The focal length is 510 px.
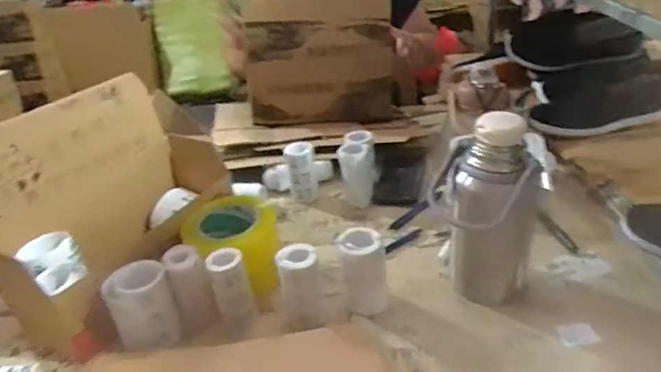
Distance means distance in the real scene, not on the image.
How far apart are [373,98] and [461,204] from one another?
54.3cm

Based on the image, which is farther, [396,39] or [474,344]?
[396,39]

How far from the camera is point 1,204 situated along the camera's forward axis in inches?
24.39

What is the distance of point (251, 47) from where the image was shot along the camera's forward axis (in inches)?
40.18

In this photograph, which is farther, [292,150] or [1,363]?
[292,150]

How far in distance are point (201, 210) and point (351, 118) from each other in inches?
19.10

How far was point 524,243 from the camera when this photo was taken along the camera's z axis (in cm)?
58.8

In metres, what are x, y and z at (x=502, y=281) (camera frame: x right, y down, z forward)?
(0.209, 0.115, 0.616)

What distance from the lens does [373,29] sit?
3.421ft

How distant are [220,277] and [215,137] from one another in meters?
0.544

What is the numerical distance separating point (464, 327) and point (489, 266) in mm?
82

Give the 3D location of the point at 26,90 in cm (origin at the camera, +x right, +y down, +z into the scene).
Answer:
(-97.2, -30.6, 165.1)

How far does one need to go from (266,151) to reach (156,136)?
22.1cm

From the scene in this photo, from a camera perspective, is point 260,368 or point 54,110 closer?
point 260,368

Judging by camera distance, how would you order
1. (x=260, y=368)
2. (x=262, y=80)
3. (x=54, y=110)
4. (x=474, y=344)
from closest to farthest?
(x=260, y=368)
(x=474, y=344)
(x=54, y=110)
(x=262, y=80)

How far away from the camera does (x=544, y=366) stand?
0.562 metres

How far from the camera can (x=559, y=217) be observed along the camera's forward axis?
2.577ft

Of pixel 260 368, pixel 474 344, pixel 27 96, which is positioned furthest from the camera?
pixel 27 96

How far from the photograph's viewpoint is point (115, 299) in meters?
0.567

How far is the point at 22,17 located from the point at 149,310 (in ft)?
4.428

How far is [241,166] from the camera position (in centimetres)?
92.9

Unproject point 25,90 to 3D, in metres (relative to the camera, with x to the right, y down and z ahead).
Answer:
(-0.971, -0.304, 1.641)

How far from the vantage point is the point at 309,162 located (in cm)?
83.8
